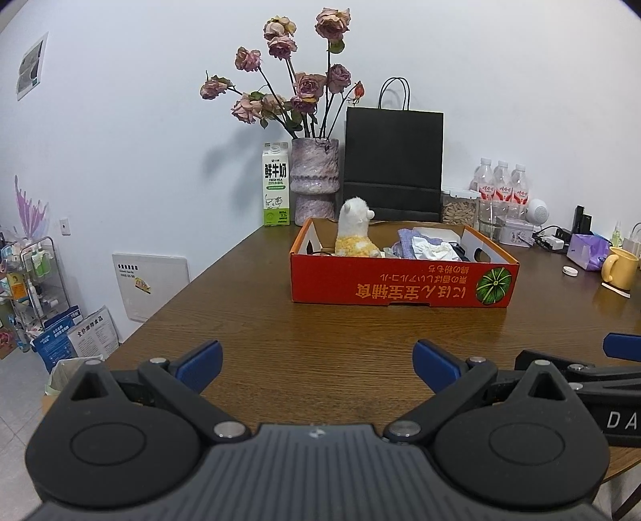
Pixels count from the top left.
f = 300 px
- What is the depth value of the surface at (88, 126)? I need it in centimeters.
- 90.6 cm.
- What is the depth value of the surface at (455, 120)? I need it in centimeters.
- 73.4 cm.
- What is the depth value of the surface at (168, 225)? I need it in centimeters.
- 101.3 cm.
- What is the depth value of the surface at (125, 222)? I need it in centimeters.
- 104.1 cm.
- What is the depth value of the surface at (105, 301)? I need it in centimeters.
- 122.9 cm.
